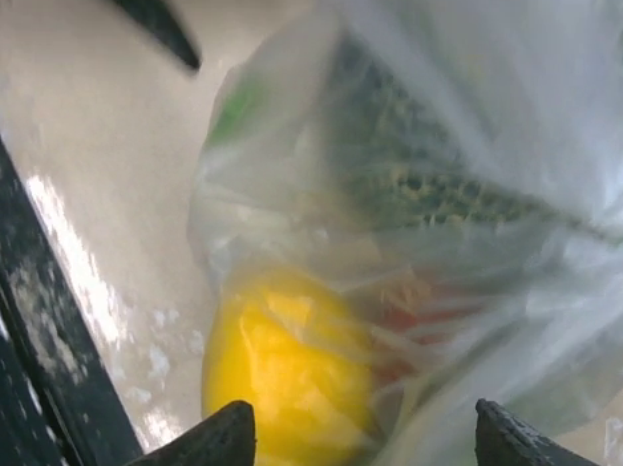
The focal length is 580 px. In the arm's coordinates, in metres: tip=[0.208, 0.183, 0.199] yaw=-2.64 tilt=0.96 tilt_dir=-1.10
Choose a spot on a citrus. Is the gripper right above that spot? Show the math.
Citrus: pixel (283, 369)
Where the gripper would land: (359, 415)
Offset right in the picture ≈ -0.027 m
Offset up in the picture ≈ 0.016 m
Picture right, in the arm's axes = (cos(yaw), sin(yaw)) = (cos(-2.64), sin(-2.64)) = (-0.877, -0.481)
Picture up, in the arm's axes = (-sin(yaw), cos(yaw)) = (0.481, -0.877)
Move = offset right × picture right + offset up × picture up = -0.027 × (-0.877, -0.481) + 0.016 × (0.481, -0.877) = (0.031, -0.001) m
New position = tip + move = (0.208, 0.183) + (0.031, -0.001) = (0.239, 0.182) m
Length of the move = √(0.031² + (-0.001)²) = 0.031 m
Lined up (within 0.02 m)? 0.031 ≥ 0.02, so no
